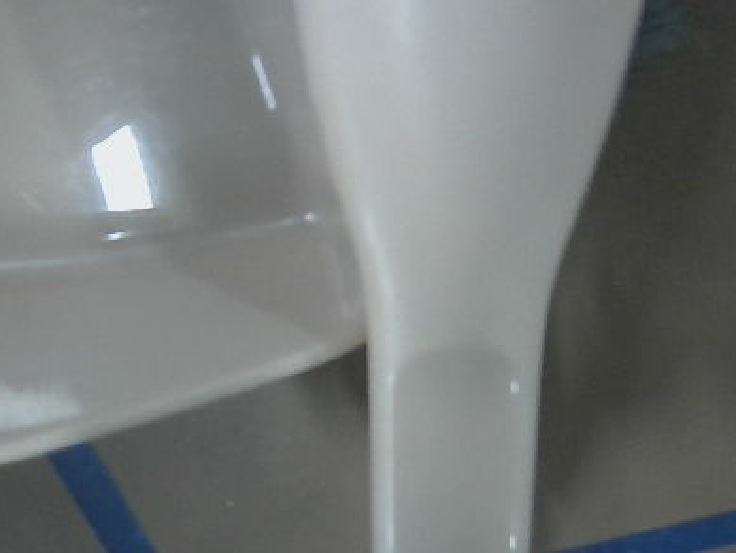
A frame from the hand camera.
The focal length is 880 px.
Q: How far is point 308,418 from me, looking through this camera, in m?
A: 0.172 m
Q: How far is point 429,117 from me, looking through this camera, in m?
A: 0.108 m
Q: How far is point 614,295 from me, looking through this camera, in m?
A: 0.161 m
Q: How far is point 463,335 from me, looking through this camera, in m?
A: 0.117 m
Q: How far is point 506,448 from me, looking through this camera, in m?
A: 0.121 m
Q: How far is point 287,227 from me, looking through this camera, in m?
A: 0.151 m
